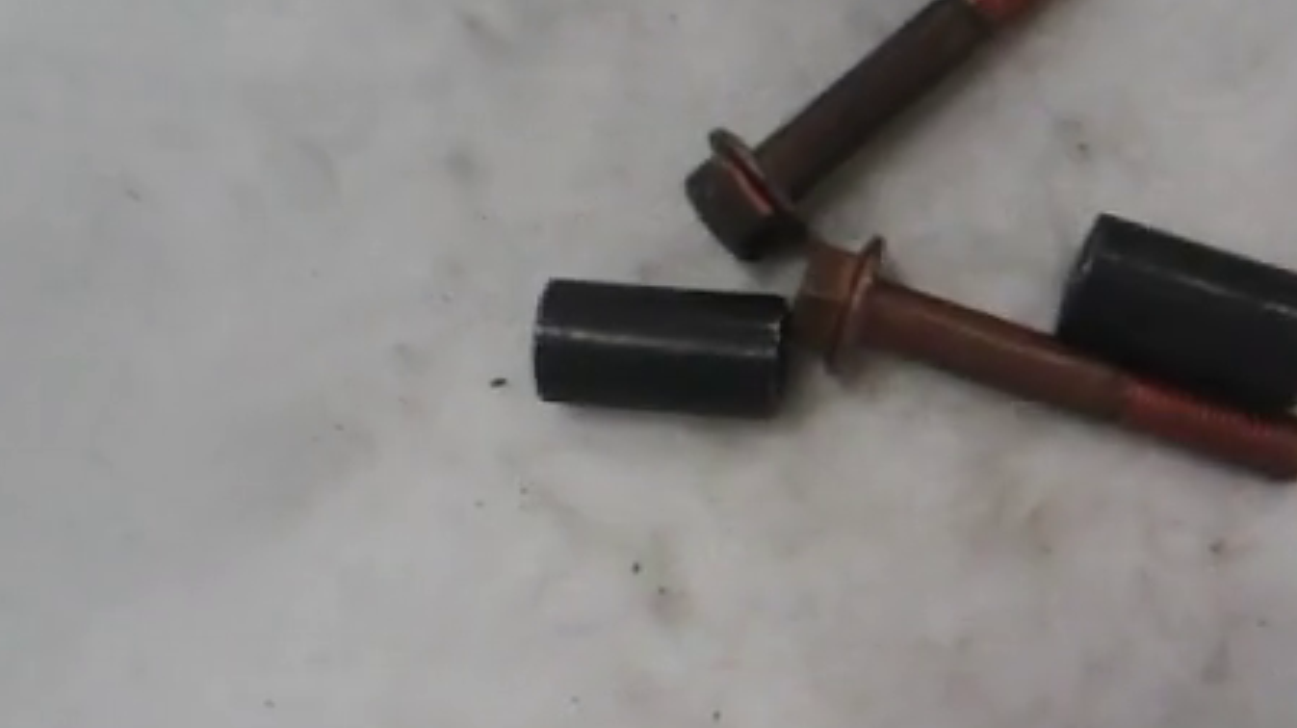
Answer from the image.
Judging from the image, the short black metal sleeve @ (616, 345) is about 3.5 cm long.
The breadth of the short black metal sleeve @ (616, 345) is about 1.6 cm.
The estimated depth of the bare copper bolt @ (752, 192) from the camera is 19.4 cm.
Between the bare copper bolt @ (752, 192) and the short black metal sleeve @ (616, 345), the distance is 2.8 cm.
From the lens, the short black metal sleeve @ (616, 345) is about 19.3 cm away.
